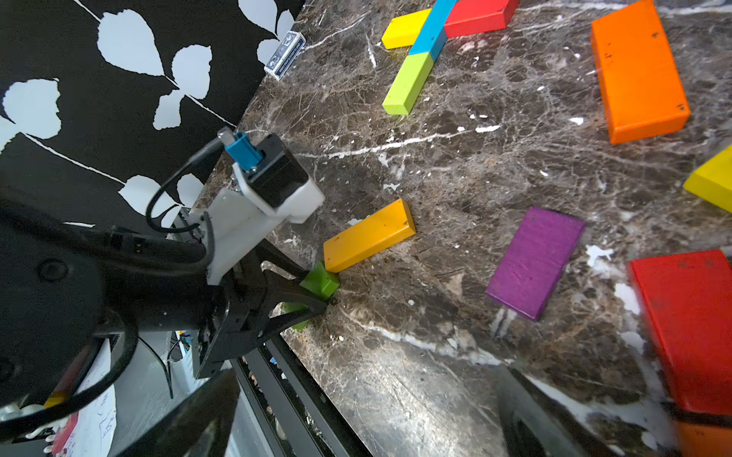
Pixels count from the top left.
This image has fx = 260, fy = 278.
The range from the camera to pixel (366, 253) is 0.228 metres.
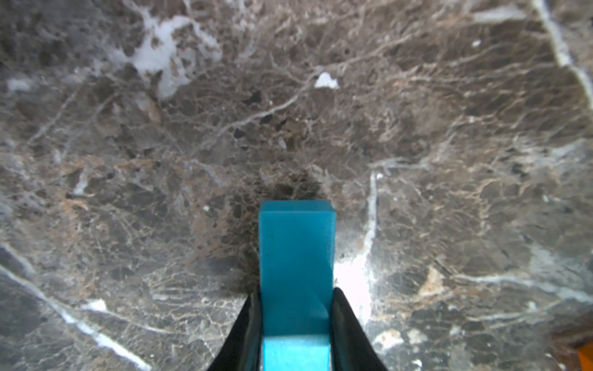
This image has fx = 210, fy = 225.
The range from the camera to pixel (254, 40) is 0.079 metres.
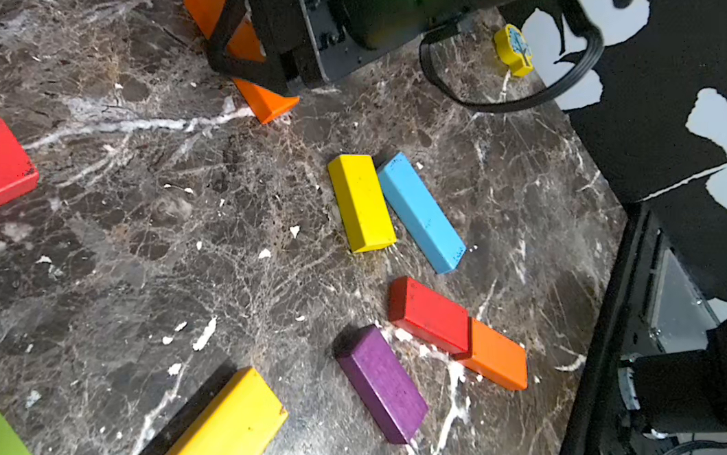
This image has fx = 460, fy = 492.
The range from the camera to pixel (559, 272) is 0.492 metres.
